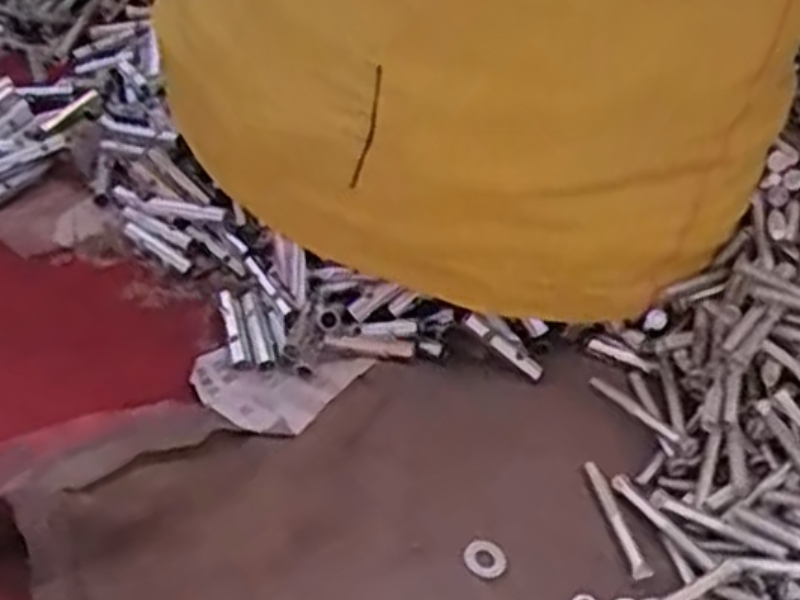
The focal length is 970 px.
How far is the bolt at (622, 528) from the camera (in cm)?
40.2
